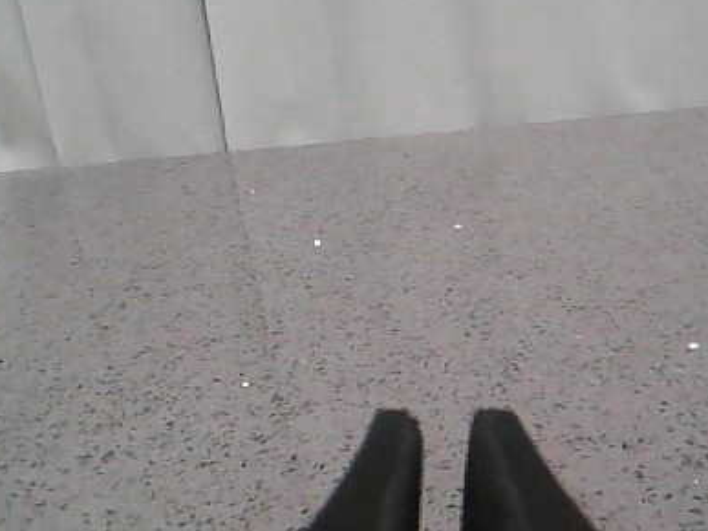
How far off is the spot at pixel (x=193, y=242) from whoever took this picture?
It's 49.7 cm away.
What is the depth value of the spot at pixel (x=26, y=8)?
Close to 62.0 cm.
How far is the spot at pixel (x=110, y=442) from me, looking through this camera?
I'd say 32.5 cm.
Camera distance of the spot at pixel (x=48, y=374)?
Roughly 38.0 cm from the viewpoint.
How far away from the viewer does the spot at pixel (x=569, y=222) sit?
Looks like 44.7 cm.
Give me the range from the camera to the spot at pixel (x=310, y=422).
31.6 cm, roughly.
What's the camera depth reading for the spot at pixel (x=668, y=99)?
That's 61.7 cm.
